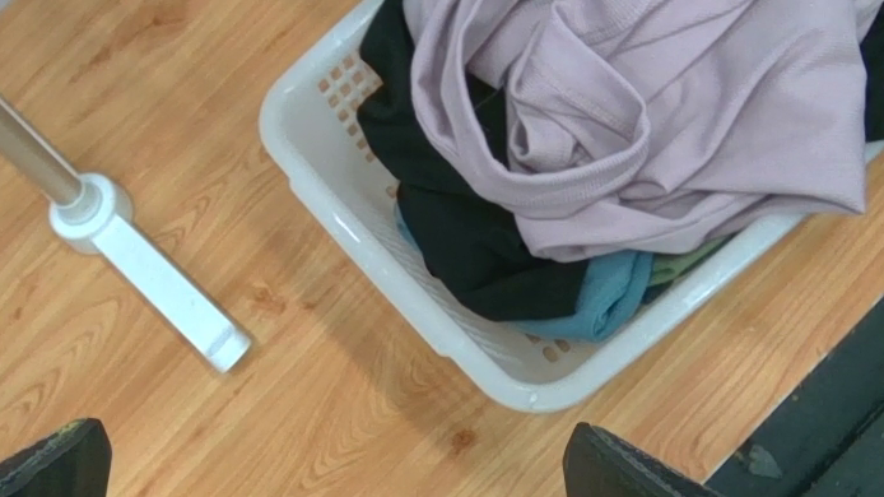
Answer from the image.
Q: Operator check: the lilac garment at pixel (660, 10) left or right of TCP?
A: Right.
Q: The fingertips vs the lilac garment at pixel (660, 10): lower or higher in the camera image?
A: Lower.
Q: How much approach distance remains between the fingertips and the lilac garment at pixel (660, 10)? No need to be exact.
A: About 11 inches.
